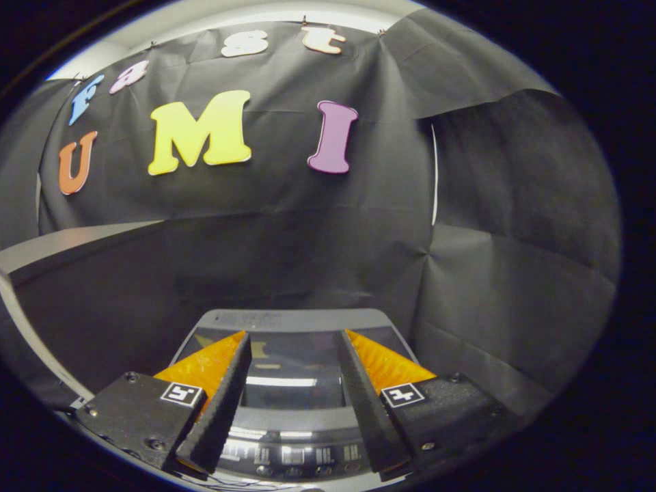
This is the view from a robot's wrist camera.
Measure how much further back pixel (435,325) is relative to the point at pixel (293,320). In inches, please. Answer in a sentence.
It's 10.9 inches farther away.
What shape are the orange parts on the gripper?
Roughly triangular
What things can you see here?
Gripper fingers, colourful letters, black sheeting, a grey machine
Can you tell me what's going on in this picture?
A fisheye view shows a two-fingered gripper in front of a grey machine with a dark glossy top, with colourful letters on black sheeting behind it.
